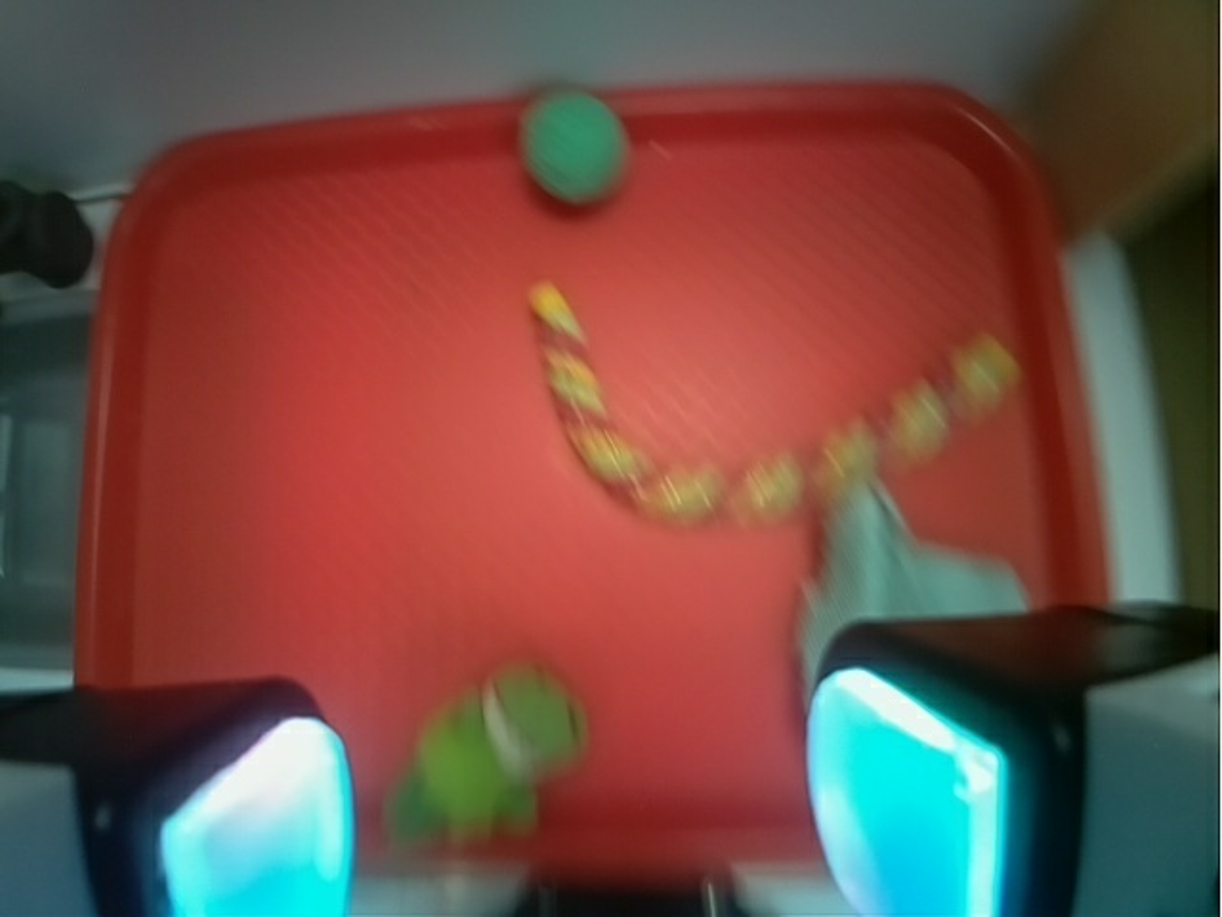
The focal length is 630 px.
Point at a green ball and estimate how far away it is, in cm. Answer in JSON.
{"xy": [575, 142], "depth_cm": 26.9}
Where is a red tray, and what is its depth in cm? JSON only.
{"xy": [340, 497], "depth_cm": 27.9}
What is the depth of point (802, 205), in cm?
28.1
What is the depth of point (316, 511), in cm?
27.9
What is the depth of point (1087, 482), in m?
0.240
